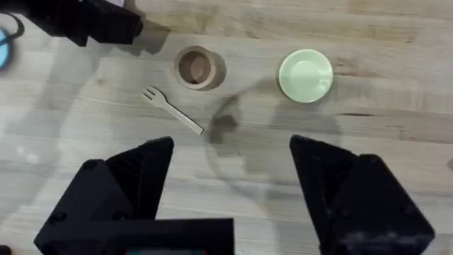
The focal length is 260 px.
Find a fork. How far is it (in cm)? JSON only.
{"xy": [153, 95], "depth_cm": 41.4}
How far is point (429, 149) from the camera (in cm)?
39.8
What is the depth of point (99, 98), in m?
0.420
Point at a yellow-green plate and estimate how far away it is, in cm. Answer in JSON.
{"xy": [306, 73], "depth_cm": 39.3}
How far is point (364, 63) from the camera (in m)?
0.393
